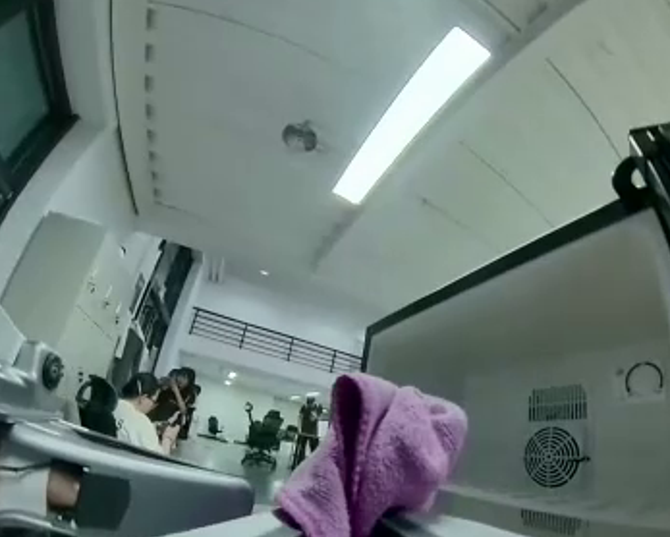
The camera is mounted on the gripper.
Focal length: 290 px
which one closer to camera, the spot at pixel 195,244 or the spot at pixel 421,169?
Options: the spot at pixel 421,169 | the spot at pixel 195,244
the spot at pixel 421,169
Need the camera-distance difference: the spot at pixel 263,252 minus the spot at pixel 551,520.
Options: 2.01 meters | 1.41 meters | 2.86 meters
2.86 meters
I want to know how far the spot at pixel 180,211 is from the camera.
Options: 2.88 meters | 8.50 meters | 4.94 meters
2.88 meters
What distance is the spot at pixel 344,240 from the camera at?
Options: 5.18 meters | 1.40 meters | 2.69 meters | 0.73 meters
2.69 meters
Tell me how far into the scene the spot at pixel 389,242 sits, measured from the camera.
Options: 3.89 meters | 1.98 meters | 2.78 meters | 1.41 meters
2.78 meters
